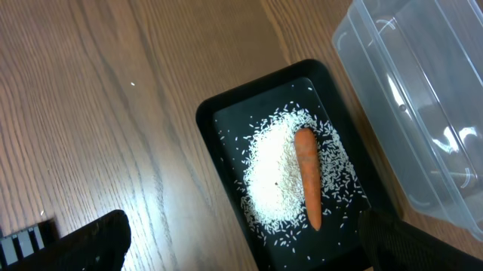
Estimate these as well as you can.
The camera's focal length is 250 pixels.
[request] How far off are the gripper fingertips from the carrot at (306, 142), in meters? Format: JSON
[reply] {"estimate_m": 0.246}
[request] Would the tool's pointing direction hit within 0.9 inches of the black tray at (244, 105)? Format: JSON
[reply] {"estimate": false}
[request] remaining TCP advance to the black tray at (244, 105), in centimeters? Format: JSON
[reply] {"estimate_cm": 26.7}
